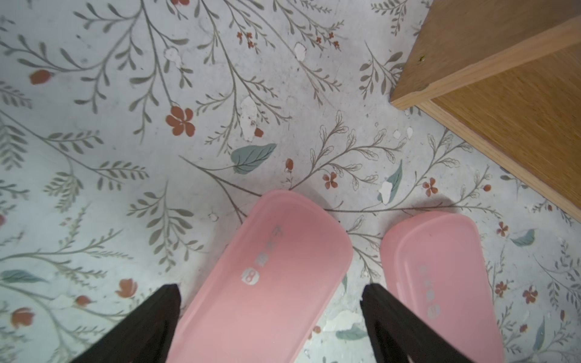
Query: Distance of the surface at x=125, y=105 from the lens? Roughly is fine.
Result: 12 cm
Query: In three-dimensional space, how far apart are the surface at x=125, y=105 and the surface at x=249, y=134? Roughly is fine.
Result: 8 cm
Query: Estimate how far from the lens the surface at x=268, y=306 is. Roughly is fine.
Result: 12 cm
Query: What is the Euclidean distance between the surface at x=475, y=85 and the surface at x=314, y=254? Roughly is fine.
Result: 15 cm
